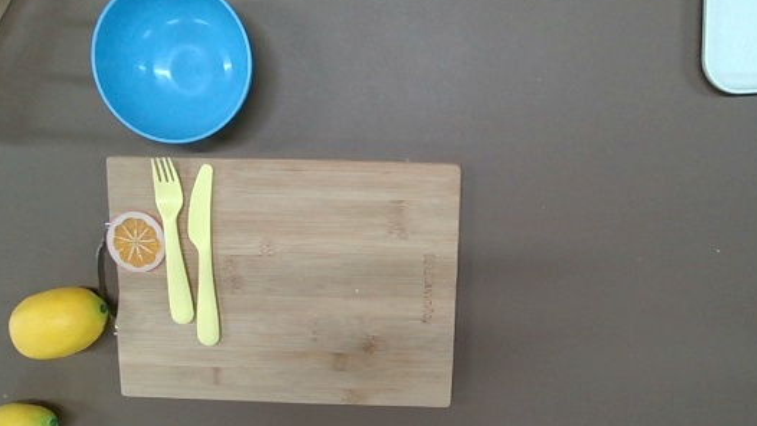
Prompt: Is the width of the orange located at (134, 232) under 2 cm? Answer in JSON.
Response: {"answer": false}

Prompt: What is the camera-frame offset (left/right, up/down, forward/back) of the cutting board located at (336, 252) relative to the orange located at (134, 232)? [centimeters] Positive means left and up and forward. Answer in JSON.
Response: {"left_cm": -19.0, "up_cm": -1.9, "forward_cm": 0.2}

